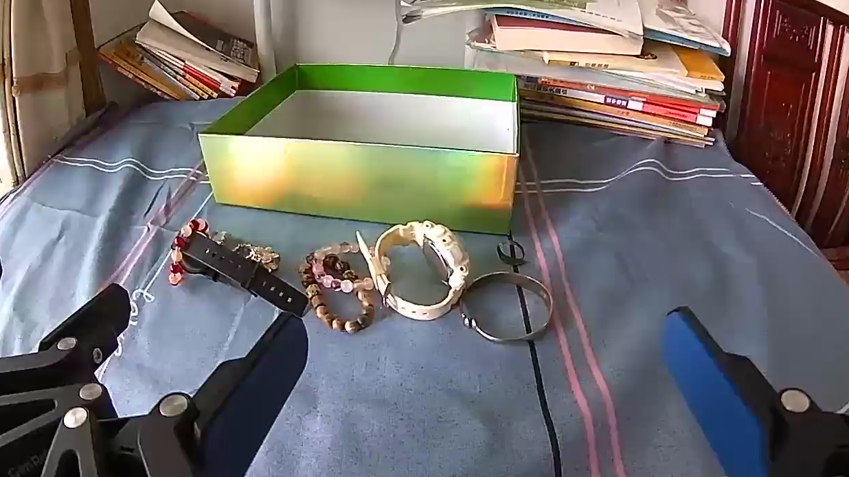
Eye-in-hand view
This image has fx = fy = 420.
**Question:** How wide is the white watch at (444, 243), so I know how far to open the claw? Report lengths in centimetres.
**Answer:** 6.2

**Question:** Could you work out the distance between the wooden headboard at (837, 117) and the green box at (425, 123)? Report lengths in centimetres.
**Answer:** 92.5

**Question:** camera to the wooden headboard at (837, 117) distance pls
Report lengths in centimetres.
**Answer:** 72.2

**Question:** What's the distance to the white watch at (444, 243) from the camera position? Report lengths in centimetres.
**Answer:** 26.4

